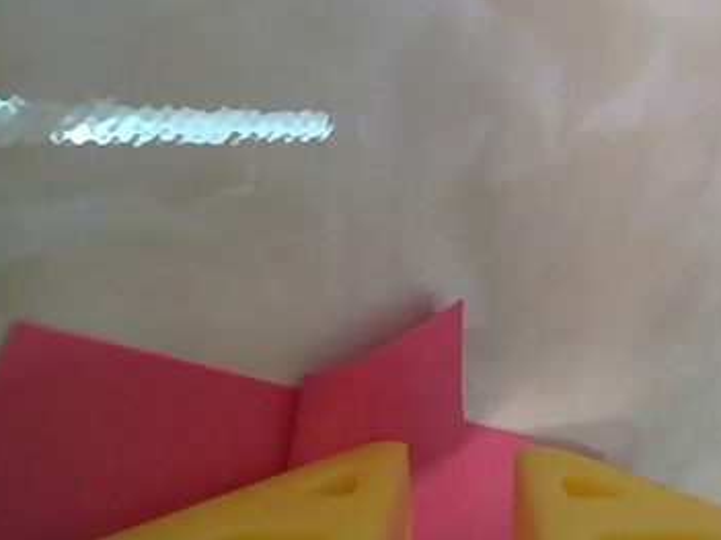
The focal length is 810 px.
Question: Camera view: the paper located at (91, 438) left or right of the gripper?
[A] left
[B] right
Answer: [A]

